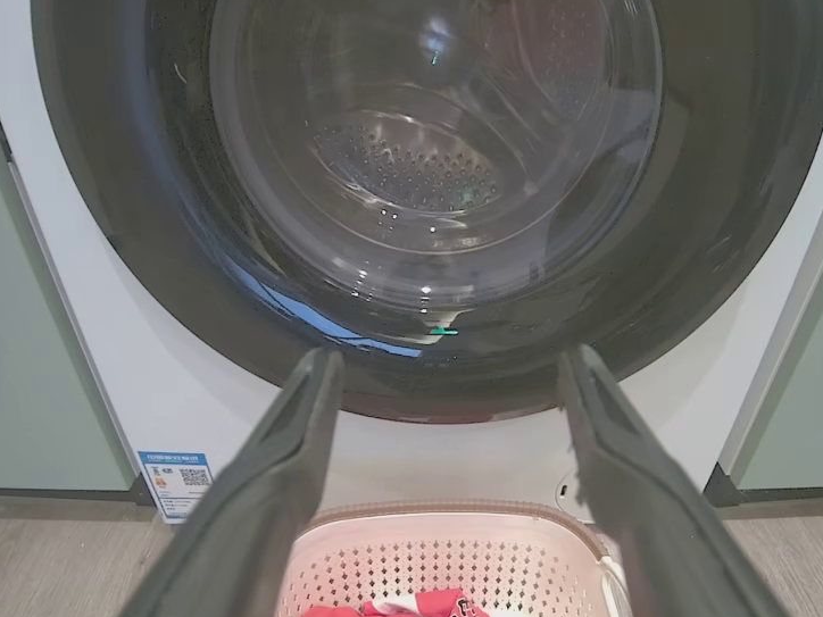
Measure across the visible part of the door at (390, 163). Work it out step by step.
Actual span ≈ 48.4 cm
Opposite edges: (66, 163), (809, 163)
Apparent span = 809 - 66 = 743 px
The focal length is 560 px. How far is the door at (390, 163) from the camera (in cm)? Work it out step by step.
Depth = focal length * actual span / apparent span = 560 * 48.4 / 743 = 36.5 cm
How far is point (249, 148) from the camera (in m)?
0.413
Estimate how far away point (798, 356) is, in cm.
52.1
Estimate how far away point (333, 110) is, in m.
0.405
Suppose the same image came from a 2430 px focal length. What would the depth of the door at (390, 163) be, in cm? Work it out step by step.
Depth = focal length * actual span / apparent span = 2430 * 48.4 / 743 = 158.3 cm
